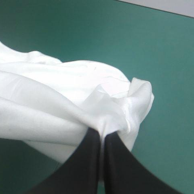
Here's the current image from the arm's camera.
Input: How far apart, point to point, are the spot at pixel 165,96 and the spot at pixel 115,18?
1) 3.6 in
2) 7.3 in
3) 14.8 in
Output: 2
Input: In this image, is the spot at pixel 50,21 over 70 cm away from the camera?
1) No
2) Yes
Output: 1
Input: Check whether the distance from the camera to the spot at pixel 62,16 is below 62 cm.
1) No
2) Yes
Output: 2
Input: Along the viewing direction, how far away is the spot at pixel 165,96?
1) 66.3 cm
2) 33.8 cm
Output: 2
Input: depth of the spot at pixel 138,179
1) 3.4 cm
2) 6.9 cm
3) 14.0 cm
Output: 2
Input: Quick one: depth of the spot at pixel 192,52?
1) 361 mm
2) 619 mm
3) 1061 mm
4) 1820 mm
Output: 1
